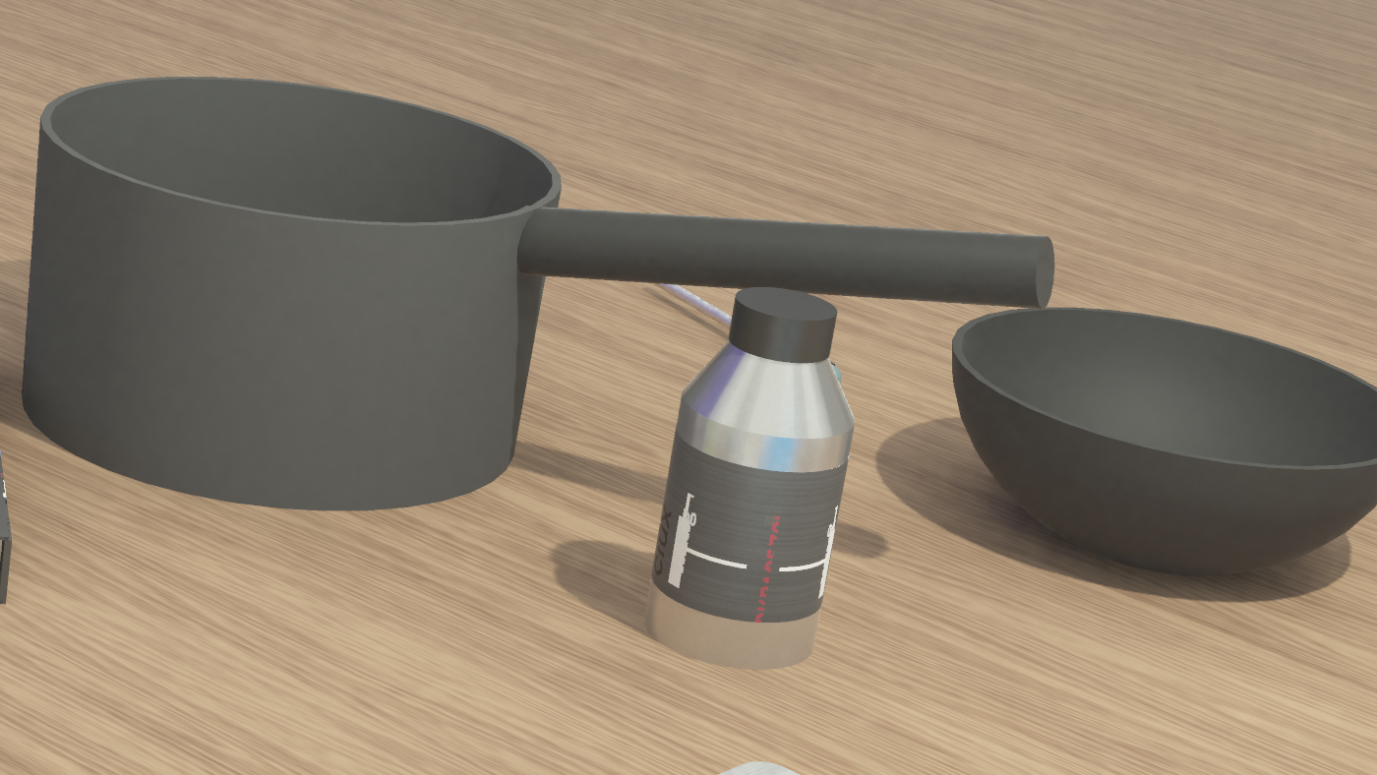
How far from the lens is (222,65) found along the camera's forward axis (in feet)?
5.048

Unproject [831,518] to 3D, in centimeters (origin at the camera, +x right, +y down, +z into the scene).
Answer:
(4.2, 3.8, 94.3)

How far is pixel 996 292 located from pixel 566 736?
198 mm

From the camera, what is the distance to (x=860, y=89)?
67.22 inches

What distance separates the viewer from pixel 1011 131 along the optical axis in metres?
1.671

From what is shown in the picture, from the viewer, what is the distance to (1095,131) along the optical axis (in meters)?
1.702

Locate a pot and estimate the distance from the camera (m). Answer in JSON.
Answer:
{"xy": [361, 312], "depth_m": 0.989}

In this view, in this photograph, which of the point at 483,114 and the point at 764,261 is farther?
the point at 483,114

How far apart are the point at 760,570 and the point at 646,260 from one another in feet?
0.404

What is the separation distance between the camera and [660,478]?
1.087 meters

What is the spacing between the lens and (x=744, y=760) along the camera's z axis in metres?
0.883

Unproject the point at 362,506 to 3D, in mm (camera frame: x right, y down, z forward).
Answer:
(-103, 37, 1015)

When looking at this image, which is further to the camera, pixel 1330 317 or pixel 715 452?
pixel 1330 317

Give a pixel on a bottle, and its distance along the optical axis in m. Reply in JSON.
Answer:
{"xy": [753, 490], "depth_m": 0.925}

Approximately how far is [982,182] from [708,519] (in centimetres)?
65.2

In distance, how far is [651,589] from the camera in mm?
958

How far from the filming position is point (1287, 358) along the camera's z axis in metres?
1.151

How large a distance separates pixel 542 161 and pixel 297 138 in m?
0.104

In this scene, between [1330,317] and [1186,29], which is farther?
[1186,29]
